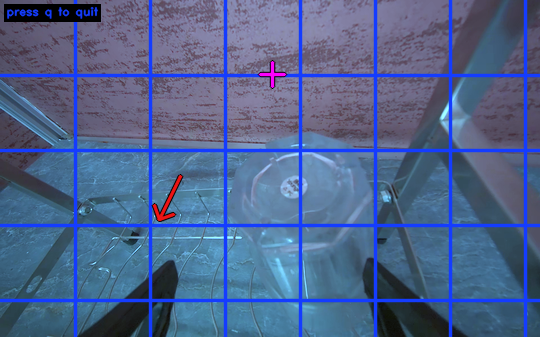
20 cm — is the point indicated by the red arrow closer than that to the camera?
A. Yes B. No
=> B
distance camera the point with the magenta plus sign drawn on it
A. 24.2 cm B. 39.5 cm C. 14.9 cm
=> A
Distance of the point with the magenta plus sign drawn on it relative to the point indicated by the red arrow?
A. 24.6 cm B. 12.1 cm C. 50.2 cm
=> A
